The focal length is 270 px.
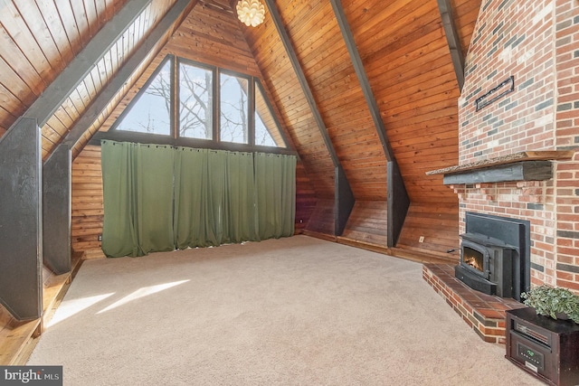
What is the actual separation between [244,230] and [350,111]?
298cm

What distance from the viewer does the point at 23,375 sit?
1.49 metres

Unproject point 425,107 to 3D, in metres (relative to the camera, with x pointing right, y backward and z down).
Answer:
(1.79, -3.50, -1.13)

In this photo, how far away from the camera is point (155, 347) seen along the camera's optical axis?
178 cm

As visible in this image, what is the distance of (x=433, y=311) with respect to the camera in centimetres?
230

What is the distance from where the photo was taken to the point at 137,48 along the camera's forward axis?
3225mm

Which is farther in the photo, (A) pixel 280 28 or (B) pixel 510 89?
(A) pixel 280 28

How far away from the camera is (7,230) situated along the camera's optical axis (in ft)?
6.15

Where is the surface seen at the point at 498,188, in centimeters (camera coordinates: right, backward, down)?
(181, -230, -4)

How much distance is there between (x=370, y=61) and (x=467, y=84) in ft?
4.23

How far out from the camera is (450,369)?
156 cm

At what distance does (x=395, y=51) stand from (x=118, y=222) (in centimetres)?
472

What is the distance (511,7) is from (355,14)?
177cm

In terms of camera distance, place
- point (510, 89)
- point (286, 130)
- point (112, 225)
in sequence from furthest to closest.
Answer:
1. point (286, 130)
2. point (112, 225)
3. point (510, 89)

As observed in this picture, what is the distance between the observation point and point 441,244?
393 centimetres

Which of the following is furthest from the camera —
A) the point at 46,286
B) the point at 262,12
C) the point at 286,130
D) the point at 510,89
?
the point at 286,130

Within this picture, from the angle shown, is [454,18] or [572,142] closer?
[572,142]

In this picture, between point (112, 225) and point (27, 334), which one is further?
point (112, 225)

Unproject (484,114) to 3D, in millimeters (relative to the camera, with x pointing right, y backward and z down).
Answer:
(1892, -2582, -764)

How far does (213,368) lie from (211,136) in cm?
433

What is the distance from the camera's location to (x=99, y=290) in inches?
112

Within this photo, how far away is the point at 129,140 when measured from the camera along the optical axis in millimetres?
4395

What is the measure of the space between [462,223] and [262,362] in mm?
2618
